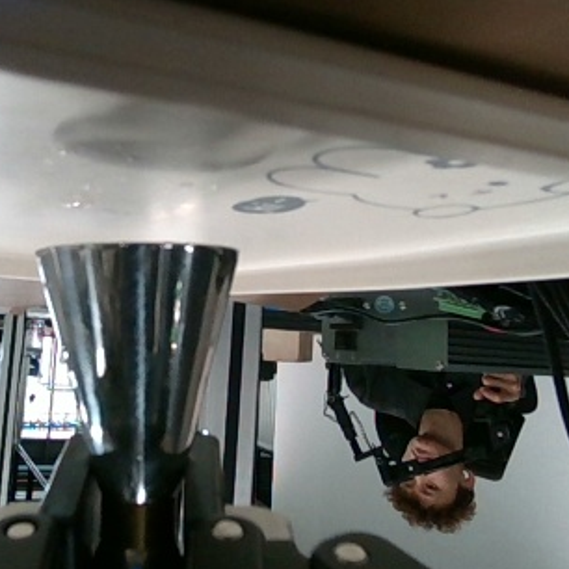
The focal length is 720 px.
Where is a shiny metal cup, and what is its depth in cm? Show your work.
Location: (136, 307)
Opposite edges: (136, 244), (136, 502)
Size in pixels = 502 − 244 = 258 px
Physical size ≈ 4.7 cm
Depth = focal length × physical size ÷ size in pixels = 720 × 4.7 ÷ 258 = 13.1 cm
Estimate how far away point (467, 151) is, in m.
0.094
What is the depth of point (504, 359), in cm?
45.6
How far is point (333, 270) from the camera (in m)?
0.290
